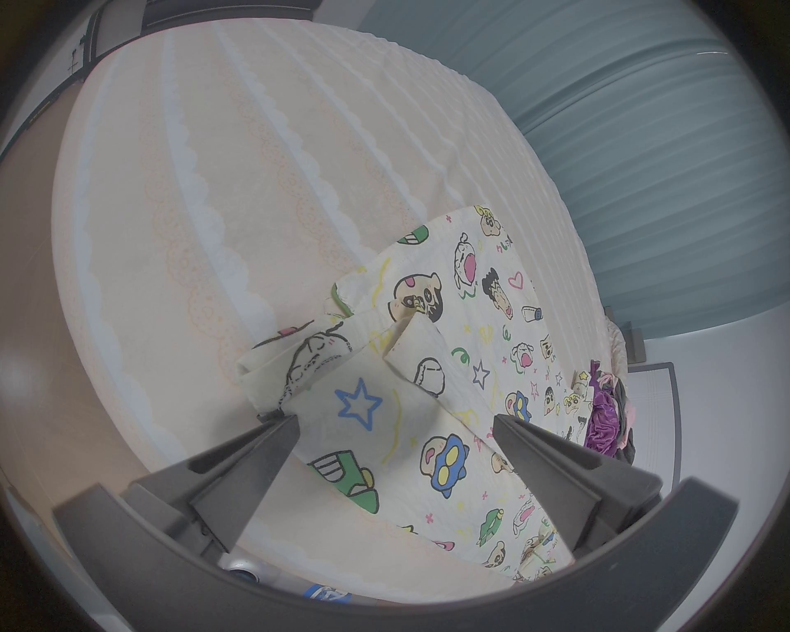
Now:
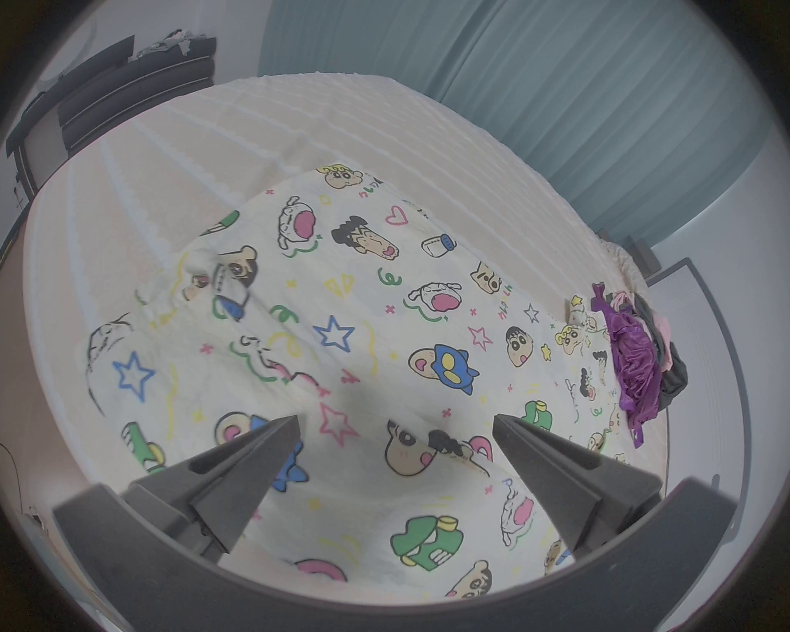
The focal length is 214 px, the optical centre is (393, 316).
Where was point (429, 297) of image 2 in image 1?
[520, 354]
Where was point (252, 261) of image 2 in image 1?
[438, 291]
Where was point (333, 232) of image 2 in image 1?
[483, 281]
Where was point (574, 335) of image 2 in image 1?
[575, 401]
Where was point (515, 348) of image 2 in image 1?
[547, 402]
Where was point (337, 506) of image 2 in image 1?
[467, 495]
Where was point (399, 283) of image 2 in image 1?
[509, 339]
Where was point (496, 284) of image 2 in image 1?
[549, 352]
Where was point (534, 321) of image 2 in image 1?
[558, 385]
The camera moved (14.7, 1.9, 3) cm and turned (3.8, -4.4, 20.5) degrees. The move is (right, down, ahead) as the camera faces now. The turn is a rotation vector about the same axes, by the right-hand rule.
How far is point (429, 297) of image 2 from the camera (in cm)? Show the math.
Same point in image 1: (520, 354)
Lens distortion: too large to triangulate
Depth by eye ≈ 18.6 cm
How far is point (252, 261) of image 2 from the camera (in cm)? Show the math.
Same point in image 1: (438, 291)
Lens distortion: too large to triangulate
Depth by eye ≈ 13.8 cm
